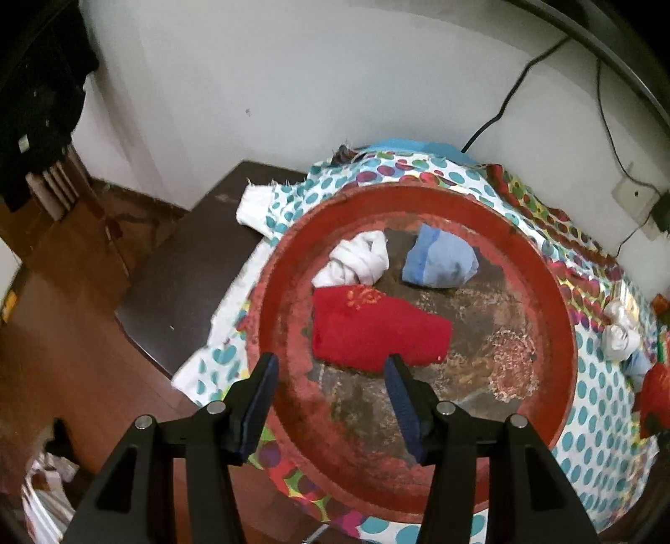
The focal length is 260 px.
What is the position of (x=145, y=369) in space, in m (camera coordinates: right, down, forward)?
(-0.698, 0.305, 0.748)

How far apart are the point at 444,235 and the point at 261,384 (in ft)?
0.72

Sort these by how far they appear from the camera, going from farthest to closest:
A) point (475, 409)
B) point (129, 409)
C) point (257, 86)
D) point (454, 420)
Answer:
point (129, 409) → point (257, 86) → point (475, 409) → point (454, 420)

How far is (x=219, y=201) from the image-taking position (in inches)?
19.85

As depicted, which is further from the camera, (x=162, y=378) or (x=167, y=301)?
(x=162, y=378)

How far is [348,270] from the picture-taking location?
21.2 cm

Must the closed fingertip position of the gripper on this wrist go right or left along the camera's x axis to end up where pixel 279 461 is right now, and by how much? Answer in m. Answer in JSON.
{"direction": "left", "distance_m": 0.040}

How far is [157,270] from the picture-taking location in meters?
0.42

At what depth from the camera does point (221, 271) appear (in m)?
0.42

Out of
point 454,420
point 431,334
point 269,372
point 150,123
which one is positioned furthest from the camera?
point 150,123

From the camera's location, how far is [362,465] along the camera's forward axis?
166 millimetres

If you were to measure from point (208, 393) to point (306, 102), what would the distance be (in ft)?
1.72

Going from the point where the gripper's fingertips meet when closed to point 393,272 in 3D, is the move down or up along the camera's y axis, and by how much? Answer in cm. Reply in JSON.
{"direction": "up", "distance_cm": 5.1}

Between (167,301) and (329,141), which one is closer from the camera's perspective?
(167,301)

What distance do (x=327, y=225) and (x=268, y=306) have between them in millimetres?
106

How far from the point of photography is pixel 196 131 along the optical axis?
55.8cm

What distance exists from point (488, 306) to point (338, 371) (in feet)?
0.56

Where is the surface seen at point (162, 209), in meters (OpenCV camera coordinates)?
(-0.863, -0.406, 1.073)

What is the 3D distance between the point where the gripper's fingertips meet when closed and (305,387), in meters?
0.08

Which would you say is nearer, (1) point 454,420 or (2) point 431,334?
(1) point 454,420

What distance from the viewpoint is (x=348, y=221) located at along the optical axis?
0.27 m

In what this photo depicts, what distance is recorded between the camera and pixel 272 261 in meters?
0.21

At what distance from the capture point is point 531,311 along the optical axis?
0.23 metres

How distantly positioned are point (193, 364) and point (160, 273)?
0.21 meters

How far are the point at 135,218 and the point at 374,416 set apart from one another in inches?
54.04

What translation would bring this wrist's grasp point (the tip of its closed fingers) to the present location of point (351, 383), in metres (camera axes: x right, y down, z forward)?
(0.017, 0.043, 0.069)

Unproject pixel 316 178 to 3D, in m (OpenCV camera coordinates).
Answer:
(-0.026, -0.203, 0.444)
